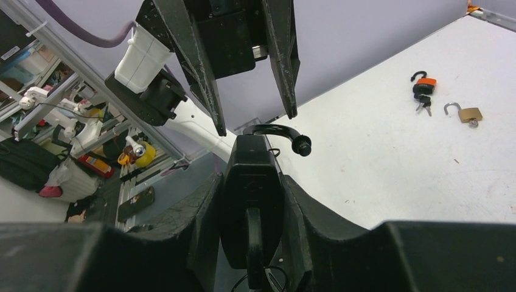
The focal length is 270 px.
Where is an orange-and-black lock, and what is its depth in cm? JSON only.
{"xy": [423, 87], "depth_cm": 66.7}
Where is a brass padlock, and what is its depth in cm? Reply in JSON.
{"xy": [470, 115], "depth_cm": 58.2}
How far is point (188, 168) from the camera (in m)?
0.899
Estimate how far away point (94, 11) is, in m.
0.576
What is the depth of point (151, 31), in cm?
32.5
